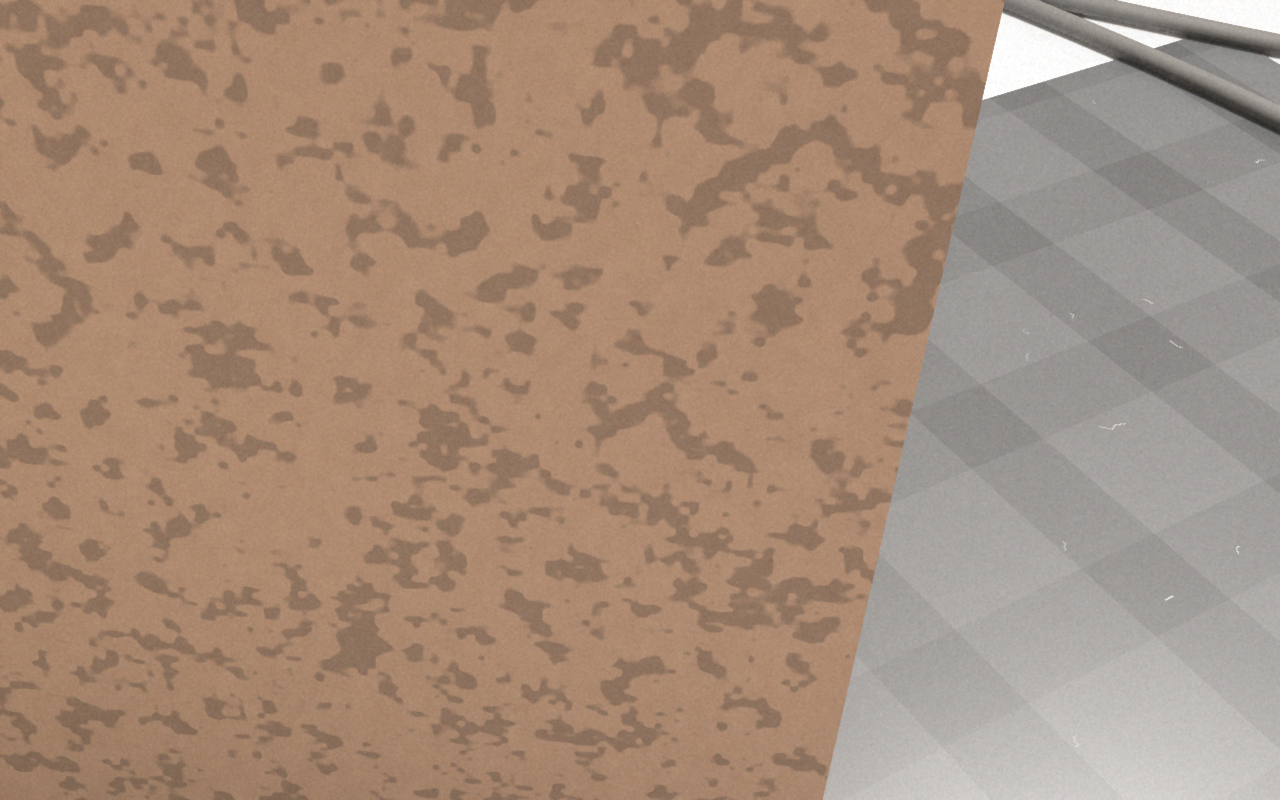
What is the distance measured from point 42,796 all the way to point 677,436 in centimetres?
9.4

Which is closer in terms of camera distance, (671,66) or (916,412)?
(671,66)

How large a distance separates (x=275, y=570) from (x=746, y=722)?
0.169 feet

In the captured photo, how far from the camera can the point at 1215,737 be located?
32.7 centimetres

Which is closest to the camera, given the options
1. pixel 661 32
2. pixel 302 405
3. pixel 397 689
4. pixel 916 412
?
pixel 661 32

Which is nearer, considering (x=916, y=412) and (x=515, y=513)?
(x=515, y=513)

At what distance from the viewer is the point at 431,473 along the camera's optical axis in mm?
163

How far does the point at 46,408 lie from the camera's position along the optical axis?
0.527ft

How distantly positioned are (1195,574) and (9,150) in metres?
0.28

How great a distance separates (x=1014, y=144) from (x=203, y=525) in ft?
1.18

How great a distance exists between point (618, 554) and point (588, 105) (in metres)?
0.05

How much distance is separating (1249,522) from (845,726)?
0.366 feet

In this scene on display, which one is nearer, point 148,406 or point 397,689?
point 148,406

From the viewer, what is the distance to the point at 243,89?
137 mm

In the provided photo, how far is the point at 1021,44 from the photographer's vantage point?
0.53 metres

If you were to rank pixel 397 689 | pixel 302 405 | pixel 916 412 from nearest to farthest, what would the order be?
pixel 302 405, pixel 397 689, pixel 916 412

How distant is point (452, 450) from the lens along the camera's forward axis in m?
0.16

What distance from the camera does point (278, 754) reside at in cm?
19.2

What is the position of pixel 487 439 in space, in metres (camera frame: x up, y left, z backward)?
(-0.004, 0.014, -0.159)

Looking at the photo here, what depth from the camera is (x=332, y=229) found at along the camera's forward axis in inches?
5.72

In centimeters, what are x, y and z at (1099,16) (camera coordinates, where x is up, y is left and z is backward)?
(12.1, -14.5, -54.5)

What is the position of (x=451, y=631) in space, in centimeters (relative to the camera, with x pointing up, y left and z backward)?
(-2.4, 1.9, -17.7)

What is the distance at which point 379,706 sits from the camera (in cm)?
18.5
